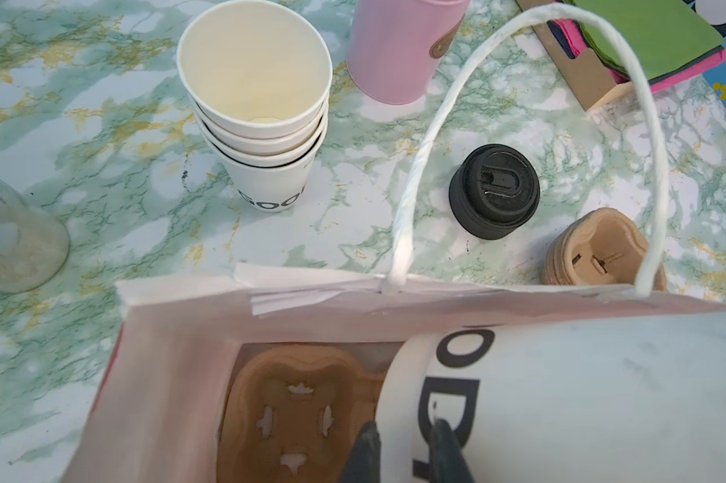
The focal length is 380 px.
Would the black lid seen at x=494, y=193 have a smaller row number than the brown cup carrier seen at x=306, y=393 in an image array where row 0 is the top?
yes
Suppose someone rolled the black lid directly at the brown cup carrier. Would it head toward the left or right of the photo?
left
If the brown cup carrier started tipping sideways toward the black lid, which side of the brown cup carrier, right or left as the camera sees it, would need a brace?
right
